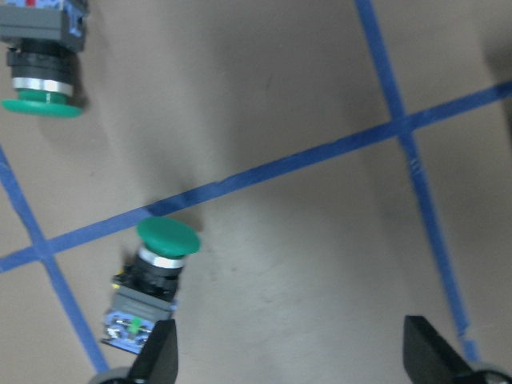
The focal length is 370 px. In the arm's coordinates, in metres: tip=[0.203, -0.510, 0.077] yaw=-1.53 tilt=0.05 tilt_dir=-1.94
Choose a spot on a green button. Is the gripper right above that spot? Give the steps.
Green button: at (166, 236)
Going straight down, the gripper lands at: (272, 263)
Gap right in the image ~ -0.062 m
Gap up in the image ~ 0.028 m
Image right, in the arm's axes = (cos(yaw), sin(yaw)) = (cos(-1.53), sin(-1.53)) = (0.041, -0.999)
Image up, in the arm's axes = (-sin(yaw), cos(yaw)) = (0.999, 0.041)
Move = gap right * image right + gap up * image up = -0.062 * (0.041, -0.999) + 0.028 * (0.999, 0.041) = (0.025, 0.063) m
Goal = tip + move = (0.203, -0.510) + (0.025, 0.063) = (0.228, -0.447) m
Length of the move = sqrt(0.025**2 + 0.063**2) = 0.068 m
Lined up (within 0.02 m)? 0.068 >= 0.02, so no
